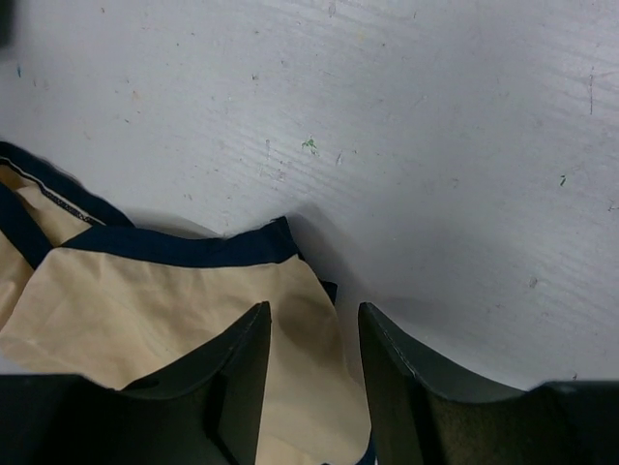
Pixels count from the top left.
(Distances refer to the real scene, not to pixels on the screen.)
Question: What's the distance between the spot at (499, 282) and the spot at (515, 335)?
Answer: Approx. 0.023 metres.

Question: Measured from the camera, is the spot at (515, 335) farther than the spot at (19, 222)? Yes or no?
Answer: No.

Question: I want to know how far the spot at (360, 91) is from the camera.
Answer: Approx. 0.130 metres.

